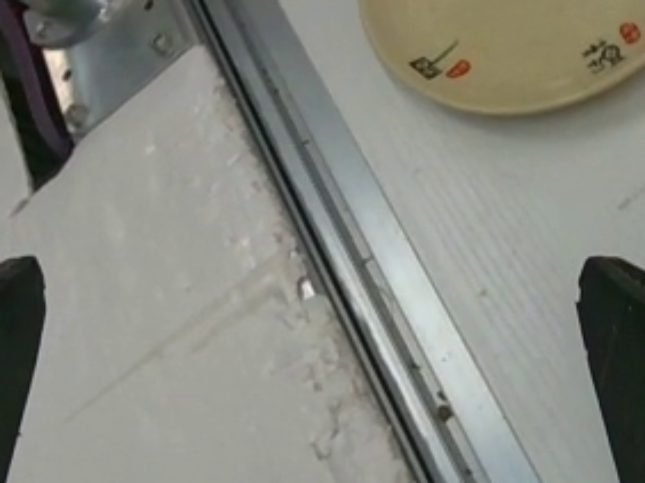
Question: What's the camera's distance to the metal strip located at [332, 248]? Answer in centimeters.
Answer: ~37.1 cm

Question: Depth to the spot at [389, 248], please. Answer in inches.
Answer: ~14.1 in

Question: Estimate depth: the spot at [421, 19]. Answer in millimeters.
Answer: ~370 mm

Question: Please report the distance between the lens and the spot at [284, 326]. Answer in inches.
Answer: ~14.5 in

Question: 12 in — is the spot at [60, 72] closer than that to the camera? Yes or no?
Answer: no

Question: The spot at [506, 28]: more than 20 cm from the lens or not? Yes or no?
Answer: yes

